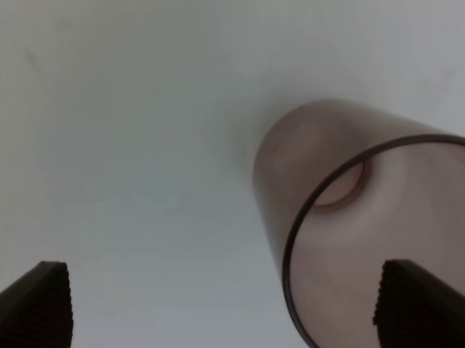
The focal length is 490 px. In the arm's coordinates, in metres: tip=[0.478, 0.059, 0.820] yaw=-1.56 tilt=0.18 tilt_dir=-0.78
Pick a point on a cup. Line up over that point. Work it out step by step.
Cup: at (351, 220)
Spot straight below the gripper: (191, 169)
Gap right in the picture ≈ 0.069 m
Gap up in the picture ≈ -0.024 m
Picture right, in the arm's axes = (cos(yaw), sin(yaw)) = (cos(-1.56), sin(-1.56)) = (0.011, -1.000)
Picture up, in the arm's axes = (-sin(yaw), cos(yaw)) = (1.000, 0.011)
Move = gap right × picture right + gap up × picture up = 0.069 × (0.011, -1.000) + (-0.024) × (1.000, 0.011) = (-0.023, -0.069) m
Goal = tip + move = (0.478, 0.059) + (-0.023, -0.069) = (0.455, -0.010) m
Length of the move = √((-0.023)² + (-0.069)²) = 0.073 m
Already lined up (within 0.02 m)? 0.073 ≥ 0.02, so no
